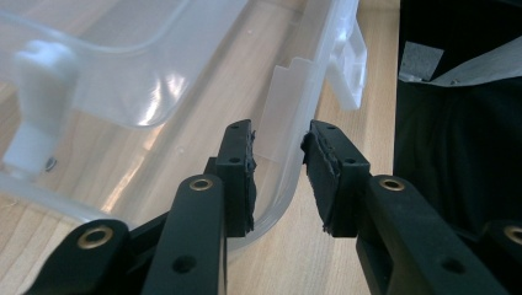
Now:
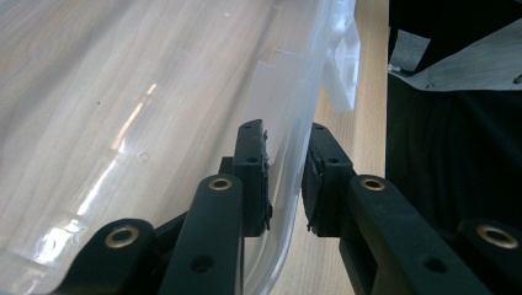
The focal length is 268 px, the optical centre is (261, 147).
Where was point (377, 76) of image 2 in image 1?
[387, 83]
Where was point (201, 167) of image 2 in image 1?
hidden
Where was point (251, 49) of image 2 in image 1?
[271, 61]
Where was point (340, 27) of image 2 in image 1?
[342, 38]
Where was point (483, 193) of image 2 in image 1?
[491, 189]
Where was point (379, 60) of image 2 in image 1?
[389, 68]
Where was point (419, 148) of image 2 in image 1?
[430, 149]
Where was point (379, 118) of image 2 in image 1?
[388, 120]
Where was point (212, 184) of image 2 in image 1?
on the gripper
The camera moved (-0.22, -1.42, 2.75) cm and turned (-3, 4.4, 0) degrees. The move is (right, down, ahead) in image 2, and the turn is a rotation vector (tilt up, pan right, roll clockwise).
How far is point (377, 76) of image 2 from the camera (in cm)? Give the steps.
In image 1: (387, 83)
Lens distortion: small
With the camera's turn undone = (387, 83) rotated by (3, -4.4, 0) degrees = (364, 70)
Shift in x = 364 - 377 = -13 px
Pixels from centre = 364 - 261 = 103 px
Depth = (focal length * move right - pixels from centre * move ahead) / shift = (268 * (-0.22) - 103 * 2.75) / (-13) = (-58.96 - 283.25) / (-13) = -342.21 / (-13) = 26.3 cm
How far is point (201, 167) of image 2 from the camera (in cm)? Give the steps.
In image 1: hidden, so can't triangulate
Depth by eye ≈ 17.8 cm
